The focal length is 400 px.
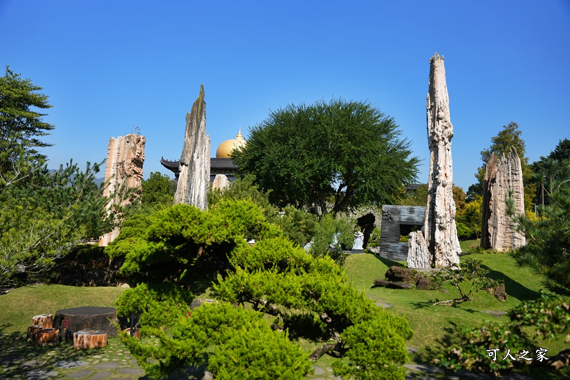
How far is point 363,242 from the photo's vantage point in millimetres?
28219

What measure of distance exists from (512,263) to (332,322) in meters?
15.0

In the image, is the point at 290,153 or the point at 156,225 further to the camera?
the point at 290,153

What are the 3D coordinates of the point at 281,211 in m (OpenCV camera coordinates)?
(-0.23, 1.62, 29.75)

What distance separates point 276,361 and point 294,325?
205cm

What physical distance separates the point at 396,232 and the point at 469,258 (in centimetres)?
916

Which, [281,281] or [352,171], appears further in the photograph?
[352,171]

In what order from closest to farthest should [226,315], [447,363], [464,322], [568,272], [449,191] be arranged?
[447,363] < [226,315] < [568,272] < [464,322] < [449,191]

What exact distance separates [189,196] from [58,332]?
435 centimetres

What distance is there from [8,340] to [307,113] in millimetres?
25414

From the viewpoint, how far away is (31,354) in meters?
8.30

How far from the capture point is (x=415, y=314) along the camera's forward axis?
428 inches

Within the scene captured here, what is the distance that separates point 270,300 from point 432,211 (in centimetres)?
1332

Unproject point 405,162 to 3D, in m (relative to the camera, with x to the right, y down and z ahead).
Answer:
(9.67, -2.19, 31.94)

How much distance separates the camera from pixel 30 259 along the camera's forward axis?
9.52 metres

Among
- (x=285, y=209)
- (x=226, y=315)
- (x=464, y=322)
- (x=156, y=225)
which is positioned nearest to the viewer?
(x=226, y=315)

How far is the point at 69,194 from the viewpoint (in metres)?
11.2

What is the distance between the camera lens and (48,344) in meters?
8.98

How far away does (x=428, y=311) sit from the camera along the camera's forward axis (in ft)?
36.7

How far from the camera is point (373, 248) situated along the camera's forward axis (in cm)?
2939

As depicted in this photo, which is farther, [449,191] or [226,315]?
[449,191]

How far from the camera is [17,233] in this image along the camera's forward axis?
7453mm

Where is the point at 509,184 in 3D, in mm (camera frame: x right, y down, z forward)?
(11594, -259, 20594)
